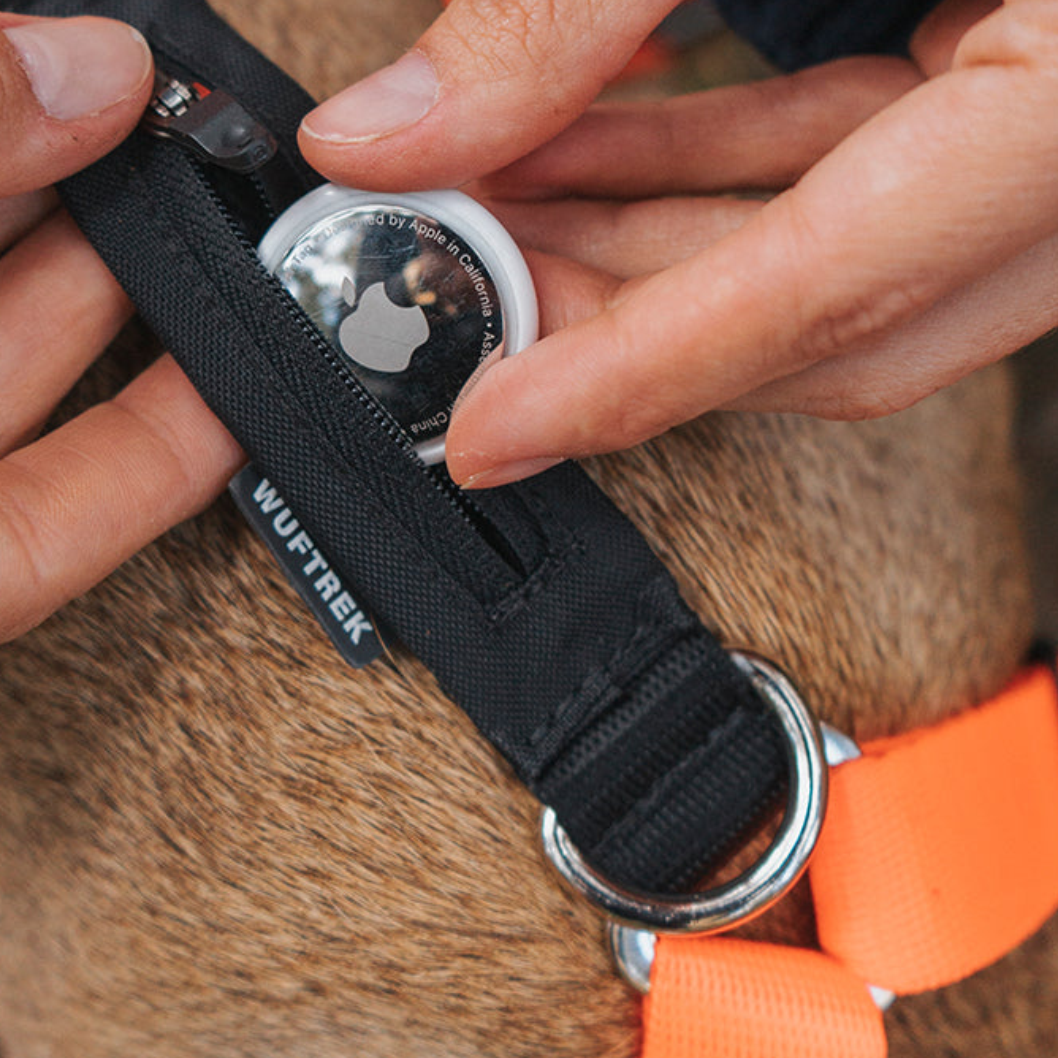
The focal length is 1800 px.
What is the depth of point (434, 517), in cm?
21.1
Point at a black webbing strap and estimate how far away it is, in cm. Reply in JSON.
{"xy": [271, 377], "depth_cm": 21.1}
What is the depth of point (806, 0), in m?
0.268
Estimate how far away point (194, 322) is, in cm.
21.3
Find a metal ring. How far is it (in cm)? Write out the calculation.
Position in the image: (754, 876)
Edges: (613, 917), (822, 754)
Span in pixels = sqrt((822 - 613)^2 + (917 - 754)^2) = 265 px
Actual span ≈ 3.1 cm
Distance from the camera = focal length * actual span / span in pixels = 1800 * 3.1 / 265 = 21.1 cm
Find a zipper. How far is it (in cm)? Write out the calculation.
Position in the image: (244, 157)
Edges: (159, 72), (510, 567)
Span in pixels = sqrt((510 - 159)^2 + (567 - 72)^2) = 607 px
Actual span ≈ 7.1 cm
Distance from the camera = focal length * actual span / span in pixels = 1800 * 7.1 / 607 = 21.1 cm
